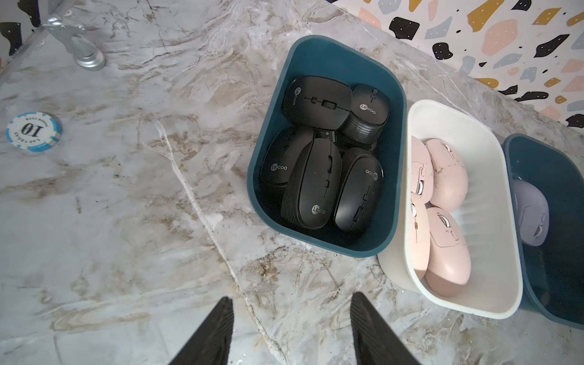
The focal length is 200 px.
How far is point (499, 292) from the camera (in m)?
0.245
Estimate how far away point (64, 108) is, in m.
0.229
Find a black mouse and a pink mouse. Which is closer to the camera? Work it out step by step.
Black mouse: pixel (309, 199), depth ≈ 19.6 cm
Pink mouse: pixel (449, 265), depth ≈ 25.8 cm
Compare the depths: 19.6 < 25.8
Closer to the camera: black mouse
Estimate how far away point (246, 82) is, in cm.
29.6
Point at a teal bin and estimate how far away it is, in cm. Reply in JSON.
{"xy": [319, 56], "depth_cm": 27.6}
